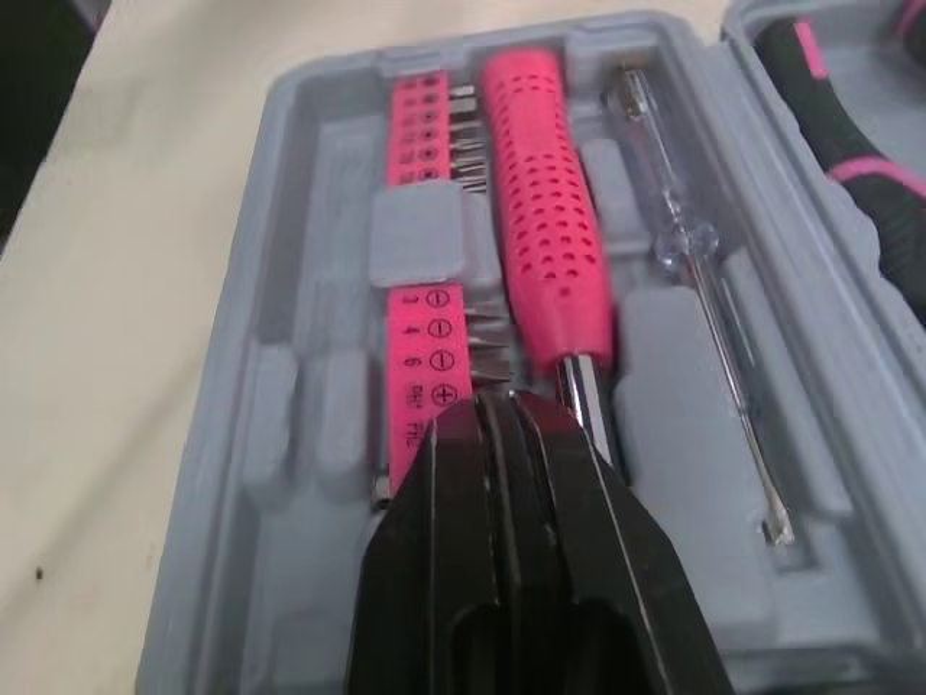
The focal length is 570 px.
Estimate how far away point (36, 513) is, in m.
0.123
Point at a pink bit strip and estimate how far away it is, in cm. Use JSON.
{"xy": [857, 167], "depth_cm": 12.0}
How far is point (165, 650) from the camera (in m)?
0.084
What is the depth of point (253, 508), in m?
0.102
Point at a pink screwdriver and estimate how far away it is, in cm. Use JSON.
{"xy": [554, 257], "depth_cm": 11.6}
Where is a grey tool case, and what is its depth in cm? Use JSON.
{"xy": [271, 517], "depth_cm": 10.3}
